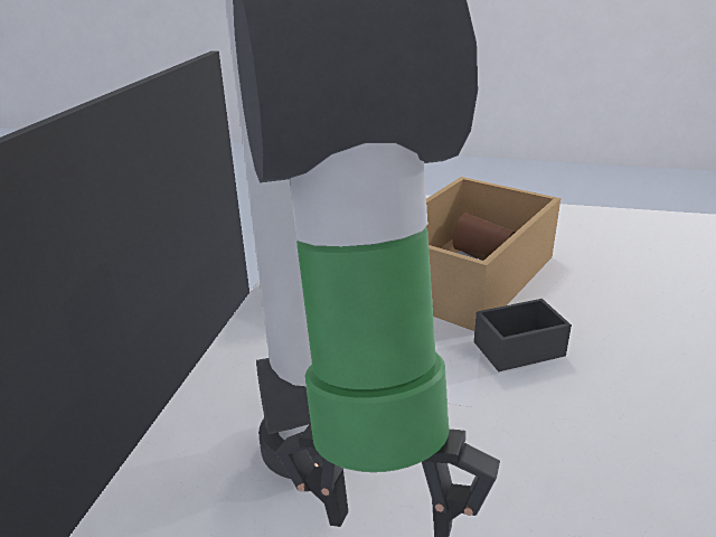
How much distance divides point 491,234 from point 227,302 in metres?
0.75

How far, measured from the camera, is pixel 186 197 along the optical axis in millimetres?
1307

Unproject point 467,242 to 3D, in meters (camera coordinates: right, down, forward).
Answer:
(0.202, -0.049, 1.127)

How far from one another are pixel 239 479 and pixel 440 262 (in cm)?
42.9

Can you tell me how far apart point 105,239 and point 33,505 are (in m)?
0.43

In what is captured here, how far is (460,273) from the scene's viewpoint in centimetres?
91.7

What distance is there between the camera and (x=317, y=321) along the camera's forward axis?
28.9 cm

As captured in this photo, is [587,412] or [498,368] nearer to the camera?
[587,412]

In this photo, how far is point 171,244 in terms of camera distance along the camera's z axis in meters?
1.27

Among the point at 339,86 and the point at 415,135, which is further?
the point at 415,135

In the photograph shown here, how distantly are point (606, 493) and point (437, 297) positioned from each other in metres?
0.38

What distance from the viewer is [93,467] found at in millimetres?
1074

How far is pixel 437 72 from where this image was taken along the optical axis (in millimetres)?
246

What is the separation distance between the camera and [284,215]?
578 millimetres

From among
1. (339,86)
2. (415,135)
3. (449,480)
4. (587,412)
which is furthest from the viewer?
(587,412)

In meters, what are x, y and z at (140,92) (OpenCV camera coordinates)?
(-0.395, -0.320, 1.107)

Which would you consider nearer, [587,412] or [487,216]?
[587,412]

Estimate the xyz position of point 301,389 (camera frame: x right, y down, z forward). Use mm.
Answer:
(-61, 131, 659)

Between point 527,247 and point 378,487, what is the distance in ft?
1.65

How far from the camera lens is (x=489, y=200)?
116.9 cm

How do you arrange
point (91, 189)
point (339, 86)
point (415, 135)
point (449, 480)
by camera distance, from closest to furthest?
point (339, 86) < point (415, 135) < point (449, 480) < point (91, 189)

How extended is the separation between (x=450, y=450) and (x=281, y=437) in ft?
1.43

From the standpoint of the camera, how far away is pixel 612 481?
68.7 centimetres
